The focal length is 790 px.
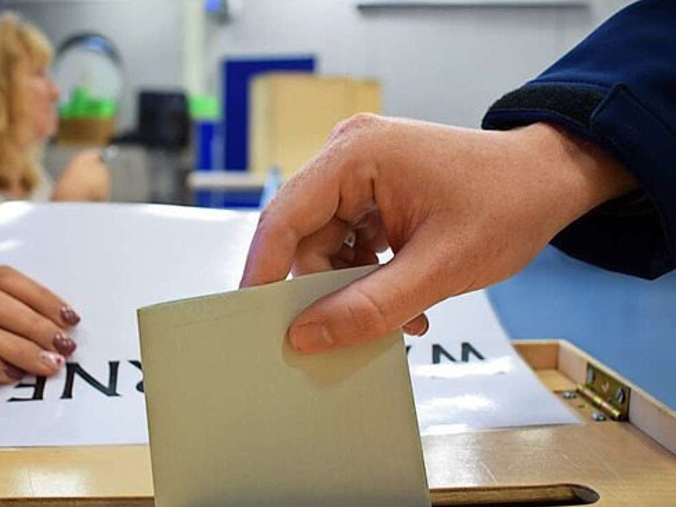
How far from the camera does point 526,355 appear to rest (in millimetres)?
725

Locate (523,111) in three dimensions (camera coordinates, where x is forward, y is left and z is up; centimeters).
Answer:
(51, -12, 9)

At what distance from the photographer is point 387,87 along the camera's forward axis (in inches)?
229

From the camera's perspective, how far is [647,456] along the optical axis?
499 millimetres

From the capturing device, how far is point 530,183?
47 centimetres

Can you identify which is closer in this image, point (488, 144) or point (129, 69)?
point (488, 144)

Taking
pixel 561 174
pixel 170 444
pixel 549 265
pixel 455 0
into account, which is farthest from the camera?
pixel 455 0

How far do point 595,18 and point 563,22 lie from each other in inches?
8.5

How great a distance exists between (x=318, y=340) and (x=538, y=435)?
0.21 meters

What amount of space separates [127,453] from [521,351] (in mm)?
376

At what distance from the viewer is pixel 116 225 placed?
2.43 ft

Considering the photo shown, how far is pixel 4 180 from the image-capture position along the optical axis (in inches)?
68.4

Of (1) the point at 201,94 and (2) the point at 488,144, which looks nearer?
(2) the point at 488,144

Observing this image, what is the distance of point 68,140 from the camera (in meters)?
4.51

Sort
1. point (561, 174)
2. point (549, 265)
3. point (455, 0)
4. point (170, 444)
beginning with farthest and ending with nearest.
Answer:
point (455, 0) → point (549, 265) → point (561, 174) → point (170, 444)

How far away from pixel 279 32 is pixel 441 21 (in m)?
1.21

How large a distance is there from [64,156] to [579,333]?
2.37 meters

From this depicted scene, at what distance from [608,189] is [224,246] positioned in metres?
0.35

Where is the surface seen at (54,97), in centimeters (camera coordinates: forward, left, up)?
(193, 70, 39)

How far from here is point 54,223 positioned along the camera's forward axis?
73 cm

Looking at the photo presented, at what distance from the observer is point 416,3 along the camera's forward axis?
5931mm

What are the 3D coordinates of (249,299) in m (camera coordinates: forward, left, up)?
(0.42, 0.05, -0.02)

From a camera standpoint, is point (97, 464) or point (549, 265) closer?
point (97, 464)
